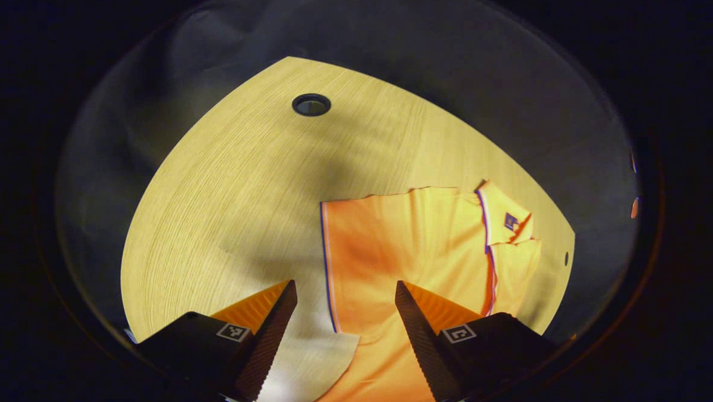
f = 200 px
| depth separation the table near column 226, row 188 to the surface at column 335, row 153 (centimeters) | 4.3 |
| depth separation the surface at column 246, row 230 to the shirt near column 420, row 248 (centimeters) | 3.5 |
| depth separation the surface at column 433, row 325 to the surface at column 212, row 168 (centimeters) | 11.0 |
